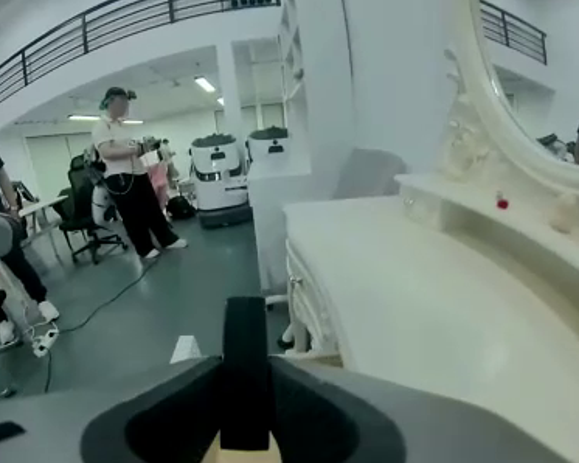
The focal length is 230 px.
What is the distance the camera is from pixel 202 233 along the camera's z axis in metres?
2.56

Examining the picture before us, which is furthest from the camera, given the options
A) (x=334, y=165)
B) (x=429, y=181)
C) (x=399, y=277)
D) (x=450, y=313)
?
(x=334, y=165)

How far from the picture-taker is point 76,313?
121.2 centimetres

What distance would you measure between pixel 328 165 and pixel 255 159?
1.50 metres

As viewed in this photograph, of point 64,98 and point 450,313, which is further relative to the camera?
point 64,98

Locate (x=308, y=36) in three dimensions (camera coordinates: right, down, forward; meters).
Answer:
(0.133, -0.989, 1.015)

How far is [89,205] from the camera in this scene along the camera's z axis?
199.1 centimetres

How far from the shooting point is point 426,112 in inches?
25.26

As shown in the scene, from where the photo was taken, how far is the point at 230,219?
2.69 metres

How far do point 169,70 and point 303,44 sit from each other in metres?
3.35

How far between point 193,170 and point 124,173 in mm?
954

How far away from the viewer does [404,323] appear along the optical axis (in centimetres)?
25.5

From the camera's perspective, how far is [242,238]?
2.36 metres

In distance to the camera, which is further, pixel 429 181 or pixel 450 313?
pixel 429 181

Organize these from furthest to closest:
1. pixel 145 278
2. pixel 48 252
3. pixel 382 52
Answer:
pixel 48 252
pixel 145 278
pixel 382 52

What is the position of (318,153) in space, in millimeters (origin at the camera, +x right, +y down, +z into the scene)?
(163, -415, 1227)

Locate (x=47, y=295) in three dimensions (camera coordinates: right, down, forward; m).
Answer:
(-2.130, 0.571, 1.353)

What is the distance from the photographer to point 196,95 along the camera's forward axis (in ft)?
13.43

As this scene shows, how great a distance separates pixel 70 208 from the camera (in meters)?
1.95

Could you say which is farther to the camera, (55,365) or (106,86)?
(106,86)

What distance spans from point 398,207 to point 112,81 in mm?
4484

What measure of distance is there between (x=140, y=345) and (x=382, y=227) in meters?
1.32

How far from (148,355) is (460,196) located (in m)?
1.41
